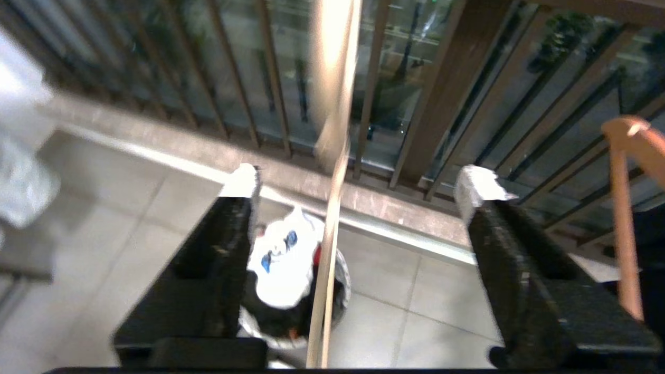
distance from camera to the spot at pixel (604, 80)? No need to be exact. 62 cm
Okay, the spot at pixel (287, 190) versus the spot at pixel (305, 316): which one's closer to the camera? the spot at pixel (305, 316)
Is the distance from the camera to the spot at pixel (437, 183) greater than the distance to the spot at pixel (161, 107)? no
